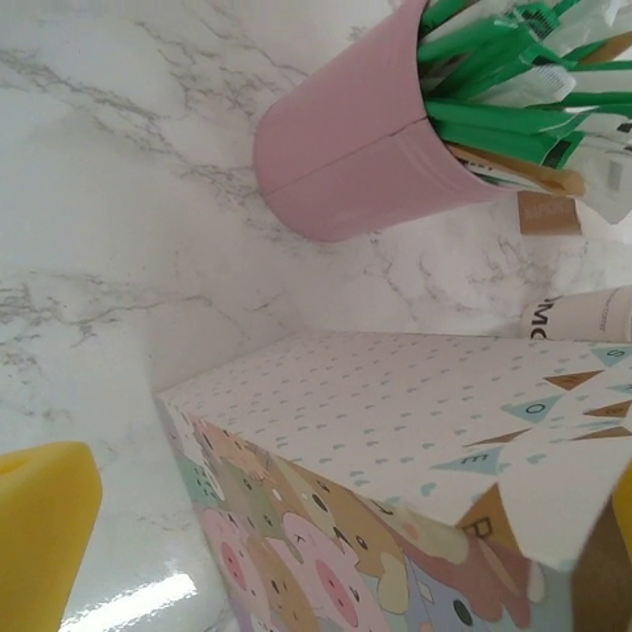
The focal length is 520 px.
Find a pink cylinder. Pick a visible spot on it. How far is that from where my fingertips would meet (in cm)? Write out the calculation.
Where the fingertips would meet: at (357, 475), depth: about 9.5 cm
Pink cylinder: at (352, 161), depth: about 25.7 cm
Forward = object depth - fingertip depth = 25.7 - 9.5 = 16.2 cm
Right of the fingertips: about -0.1 cm
Down from the fingertips: about -10.7 cm
Distance = sqrt(forward^2 + right^2 + down^2) = sqrt(16.2^2 + (-0.1)^2 + (-10.7)^2) = 19.4 cm
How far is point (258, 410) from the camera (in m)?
0.22
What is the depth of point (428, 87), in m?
0.21
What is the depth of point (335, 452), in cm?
15.4
